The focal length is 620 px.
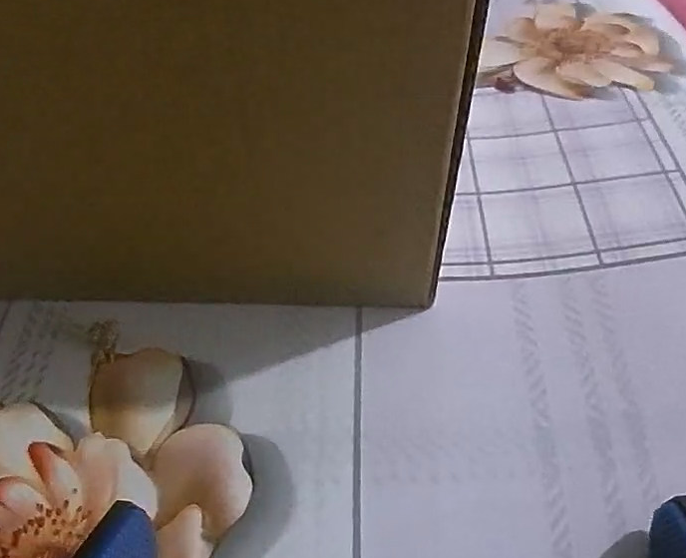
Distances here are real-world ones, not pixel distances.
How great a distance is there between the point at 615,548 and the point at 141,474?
9.5 cm

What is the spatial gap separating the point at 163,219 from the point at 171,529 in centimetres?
6.2

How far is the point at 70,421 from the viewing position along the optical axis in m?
0.126

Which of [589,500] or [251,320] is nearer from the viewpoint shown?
[589,500]

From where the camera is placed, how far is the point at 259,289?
5.52 inches

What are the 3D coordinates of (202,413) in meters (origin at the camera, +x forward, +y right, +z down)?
(0.127, -0.030, 0.028)

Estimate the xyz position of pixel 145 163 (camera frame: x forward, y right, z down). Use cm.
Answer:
(11.0, -3.7, -2.2)

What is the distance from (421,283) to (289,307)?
0.104 ft

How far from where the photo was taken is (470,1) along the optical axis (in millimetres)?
85

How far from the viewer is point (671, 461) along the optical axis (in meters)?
0.107

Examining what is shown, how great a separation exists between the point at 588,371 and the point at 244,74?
9.3 centimetres

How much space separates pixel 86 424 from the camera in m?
0.125

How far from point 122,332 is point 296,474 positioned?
0.057 m

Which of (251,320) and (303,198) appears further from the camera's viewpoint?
(251,320)

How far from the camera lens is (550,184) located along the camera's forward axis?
169 mm

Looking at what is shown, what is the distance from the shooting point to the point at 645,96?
0.629ft

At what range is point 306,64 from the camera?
0.093m

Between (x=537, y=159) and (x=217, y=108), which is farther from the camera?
(x=537, y=159)

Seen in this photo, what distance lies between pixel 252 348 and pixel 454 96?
2.83 inches

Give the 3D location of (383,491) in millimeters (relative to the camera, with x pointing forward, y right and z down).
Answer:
(114, 7, 41)

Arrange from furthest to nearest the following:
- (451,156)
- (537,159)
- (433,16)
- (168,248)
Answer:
1. (537,159)
2. (168,248)
3. (451,156)
4. (433,16)

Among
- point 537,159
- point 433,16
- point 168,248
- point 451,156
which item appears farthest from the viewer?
point 537,159

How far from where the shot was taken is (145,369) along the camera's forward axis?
0.135 metres
